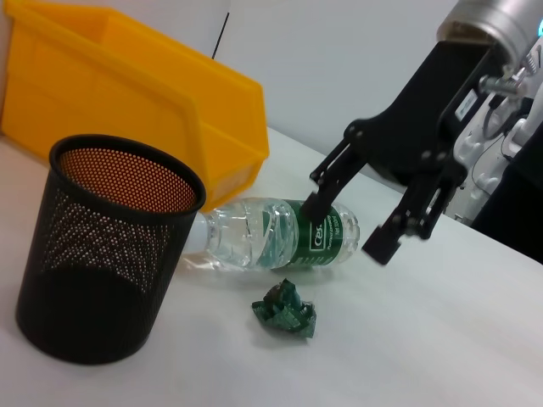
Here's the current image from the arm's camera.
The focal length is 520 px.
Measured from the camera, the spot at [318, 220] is 39.3 cm away.
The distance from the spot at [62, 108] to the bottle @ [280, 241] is 21.3 cm.
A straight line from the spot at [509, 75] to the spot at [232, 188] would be 25.6 cm long.
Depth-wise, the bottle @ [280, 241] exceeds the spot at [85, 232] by 15.9 cm.
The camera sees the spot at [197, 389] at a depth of 30.4 cm.
